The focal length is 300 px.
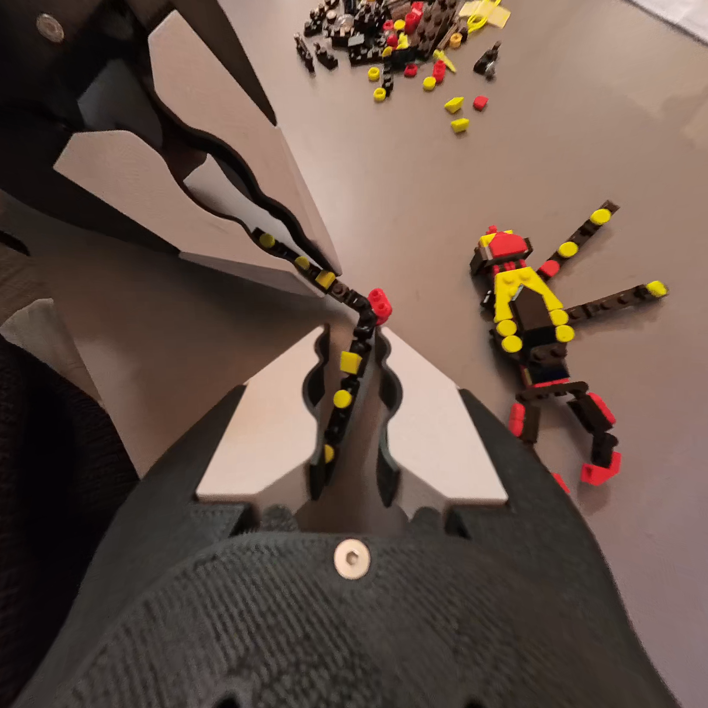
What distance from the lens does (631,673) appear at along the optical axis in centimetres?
4.2

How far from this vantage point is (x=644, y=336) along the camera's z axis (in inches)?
6.04

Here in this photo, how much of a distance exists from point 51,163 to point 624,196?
0.267 meters

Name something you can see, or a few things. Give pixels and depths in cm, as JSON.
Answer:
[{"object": "grey table", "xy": [383, 191], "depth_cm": 18.7}]

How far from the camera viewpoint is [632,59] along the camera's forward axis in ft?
0.640

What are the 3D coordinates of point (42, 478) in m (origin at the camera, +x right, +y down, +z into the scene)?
(-0.147, 0.059, 0.140)

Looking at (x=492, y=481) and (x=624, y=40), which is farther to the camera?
(x=624, y=40)

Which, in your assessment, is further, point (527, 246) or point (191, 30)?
point (527, 246)

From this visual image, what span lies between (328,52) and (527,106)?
0.147 metres

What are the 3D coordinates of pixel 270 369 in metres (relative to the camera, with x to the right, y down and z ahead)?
(-0.028, 0.005, 0.101)

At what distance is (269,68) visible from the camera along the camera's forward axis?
0.220 m

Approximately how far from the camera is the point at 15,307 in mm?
1019

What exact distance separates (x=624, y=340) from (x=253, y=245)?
18.8 centimetres

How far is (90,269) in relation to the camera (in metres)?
0.190

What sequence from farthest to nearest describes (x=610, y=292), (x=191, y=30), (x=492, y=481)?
(x=610, y=292)
(x=191, y=30)
(x=492, y=481)

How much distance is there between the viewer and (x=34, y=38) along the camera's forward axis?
8.3cm

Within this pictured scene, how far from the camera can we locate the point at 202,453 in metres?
0.072

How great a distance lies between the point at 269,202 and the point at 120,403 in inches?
5.47
